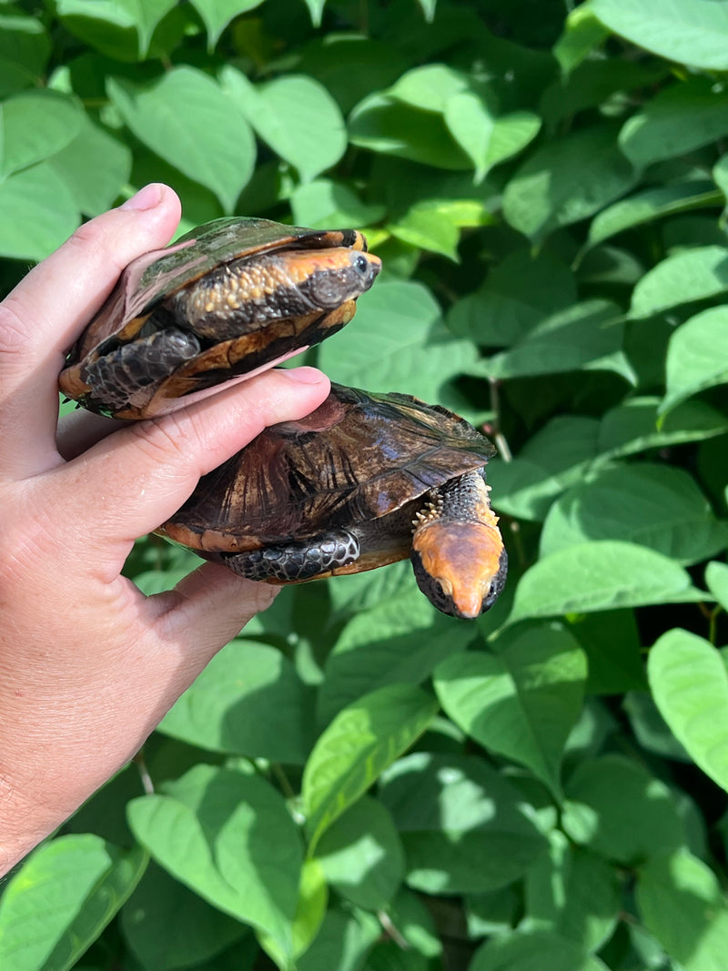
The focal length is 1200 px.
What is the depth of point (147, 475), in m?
0.503
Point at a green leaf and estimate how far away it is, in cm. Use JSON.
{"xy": [600, 581], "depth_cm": 62.7}
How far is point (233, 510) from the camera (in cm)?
55.1
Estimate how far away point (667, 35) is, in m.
0.690
